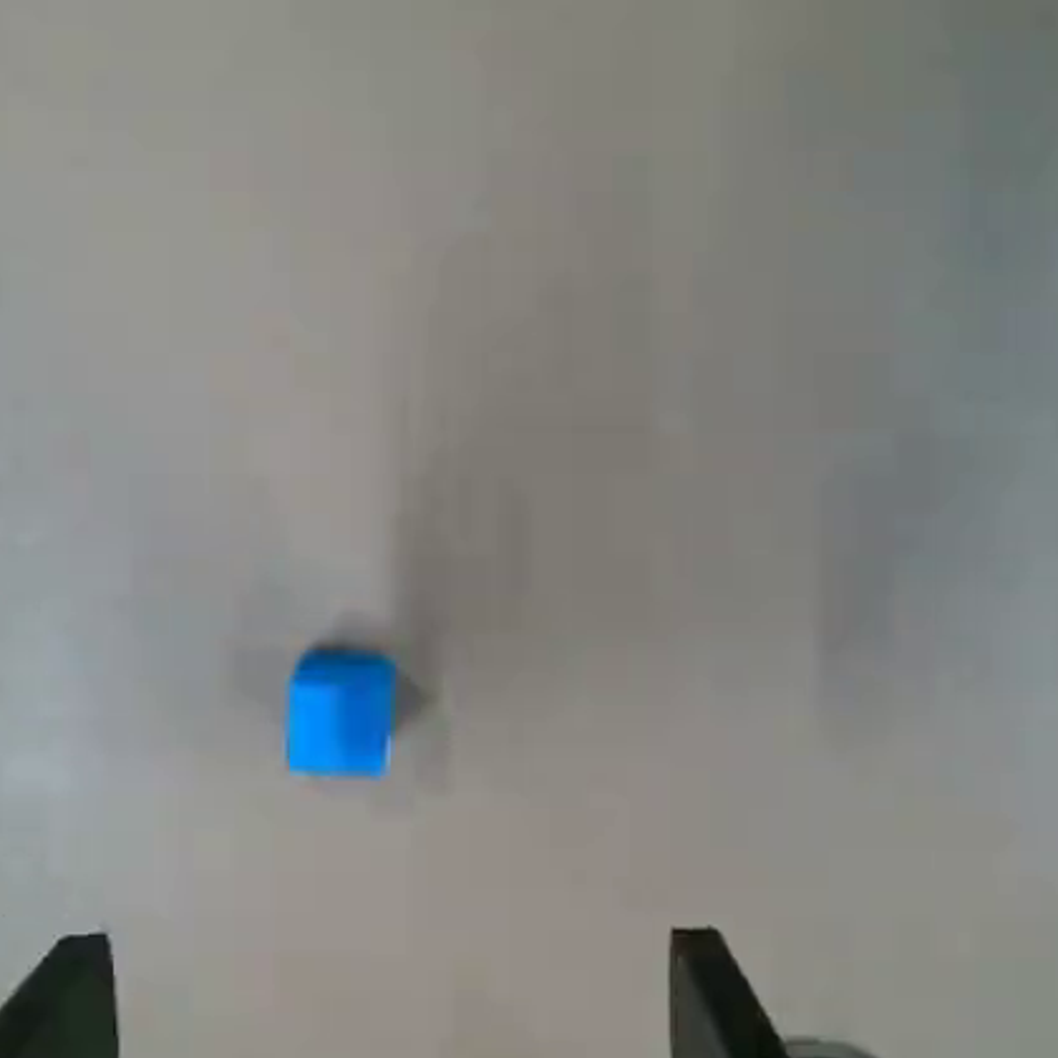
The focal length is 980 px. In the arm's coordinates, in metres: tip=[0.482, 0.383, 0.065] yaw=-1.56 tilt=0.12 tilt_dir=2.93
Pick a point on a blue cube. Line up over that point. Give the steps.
Blue cube: pixel (341, 688)
Spot straight below the gripper: (424, 779)
Error right in the picture ≈ -0.014 m
Error up in the picture ≈ 0.027 m
Picture right, in the arm's axes = (cos(yaw), sin(yaw)) = (cos(-1.56), sin(-1.56)) = (0.011, -1.000)
Picture up, in the arm's axes = (-sin(yaw), cos(yaw)) = (1.000, 0.011)
Move = error right · picture right + error up · picture up = -0.014 · (0.011, -1.000) + 0.027 · (1.000, 0.011) = (0.027, 0.014) m
Goal = tip + move = (0.482, 0.383) + (0.027, 0.014) = (0.509, 0.397) m
Length of the move = √(0.027² + 0.014²) = 0.030 m
Lined up before moving (within 0.02 m)? 0.030 ≥ 0.02, so no
